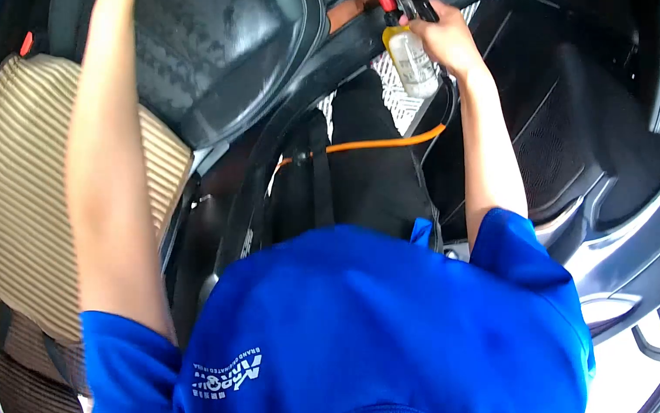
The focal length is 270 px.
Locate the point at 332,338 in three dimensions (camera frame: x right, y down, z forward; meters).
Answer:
(0.001, 0.093, 0.172)

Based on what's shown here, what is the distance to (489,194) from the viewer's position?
26.9 cm

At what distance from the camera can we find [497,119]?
255 mm

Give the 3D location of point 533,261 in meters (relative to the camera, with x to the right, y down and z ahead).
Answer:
(0.165, 0.049, 0.169)

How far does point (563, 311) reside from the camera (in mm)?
121

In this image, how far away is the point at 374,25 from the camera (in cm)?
51.2

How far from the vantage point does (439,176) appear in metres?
0.606

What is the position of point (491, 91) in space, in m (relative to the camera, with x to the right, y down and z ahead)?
(0.187, -0.131, 0.247)

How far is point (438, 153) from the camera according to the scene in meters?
0.593

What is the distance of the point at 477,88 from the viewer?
0.245 metres

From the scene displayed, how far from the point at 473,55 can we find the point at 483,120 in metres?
0.078

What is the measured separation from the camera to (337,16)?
46.0cm

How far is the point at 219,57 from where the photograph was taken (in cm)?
32.8
